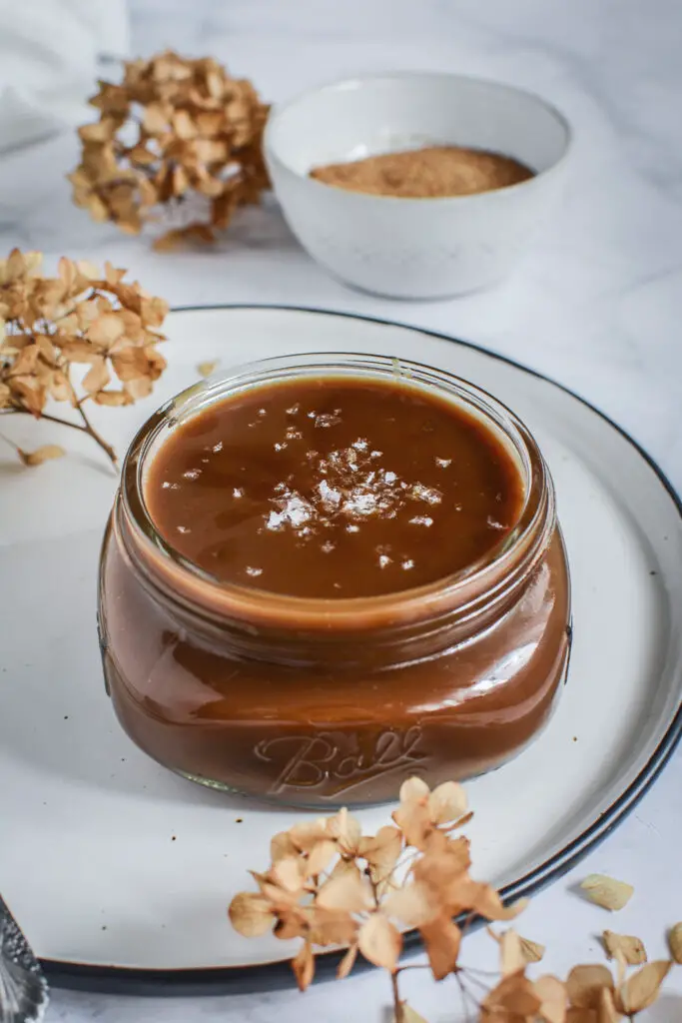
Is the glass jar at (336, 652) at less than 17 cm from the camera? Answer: no
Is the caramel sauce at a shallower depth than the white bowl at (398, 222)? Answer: yes
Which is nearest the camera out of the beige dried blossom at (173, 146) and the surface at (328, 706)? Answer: surface at (328, 706)
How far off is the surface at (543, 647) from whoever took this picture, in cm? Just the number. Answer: 33.9
